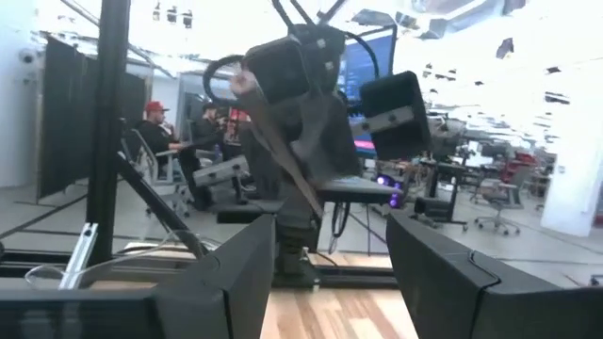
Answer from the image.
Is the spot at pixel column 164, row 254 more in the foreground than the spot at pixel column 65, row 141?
yes
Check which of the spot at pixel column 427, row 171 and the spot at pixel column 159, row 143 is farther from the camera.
spot at pixel column 427, row 171
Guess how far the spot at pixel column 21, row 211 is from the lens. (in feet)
9.8
